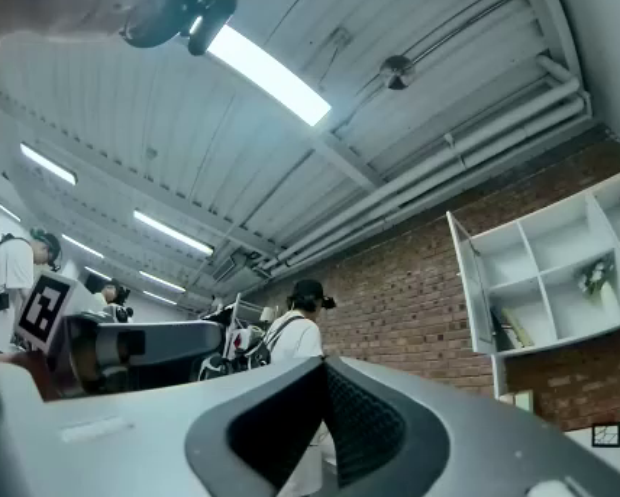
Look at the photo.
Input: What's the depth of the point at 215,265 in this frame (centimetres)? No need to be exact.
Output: Estimated at 423 cm.
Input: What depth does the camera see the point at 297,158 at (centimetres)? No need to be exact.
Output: Close to 200 cm.
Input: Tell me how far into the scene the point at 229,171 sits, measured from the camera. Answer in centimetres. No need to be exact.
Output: About 225 cm.
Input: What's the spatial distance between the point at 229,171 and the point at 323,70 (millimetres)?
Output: About 1413 mm, straight-line.
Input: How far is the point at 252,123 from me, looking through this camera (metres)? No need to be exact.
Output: I'd estimate 1.75 m.
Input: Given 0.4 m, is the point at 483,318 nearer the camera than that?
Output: no
